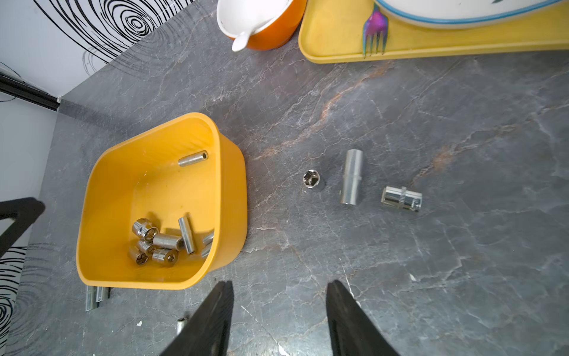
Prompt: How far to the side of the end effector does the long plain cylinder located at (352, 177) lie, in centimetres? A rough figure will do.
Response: 7 cm right

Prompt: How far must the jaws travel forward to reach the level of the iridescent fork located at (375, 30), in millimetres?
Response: 186 mm

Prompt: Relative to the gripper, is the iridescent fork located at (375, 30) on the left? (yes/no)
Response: No

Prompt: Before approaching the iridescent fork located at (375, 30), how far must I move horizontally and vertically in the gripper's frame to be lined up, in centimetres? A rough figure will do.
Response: 10 cm right and 12 cm up

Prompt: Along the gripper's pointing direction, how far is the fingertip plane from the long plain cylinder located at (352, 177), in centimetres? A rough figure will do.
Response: 10 cm

